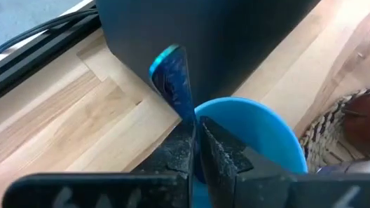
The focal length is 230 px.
how far forward must the claw go to be level with the small blue cup at column 259, row 130
I need it in m. Just the number.
Answer:
0.031
Where do I need to move, side to side and up and down, to be pointing at the small blue cup at column 259, row 130? I need it in m.
Answer:
right: 0.043 / down: 0.021
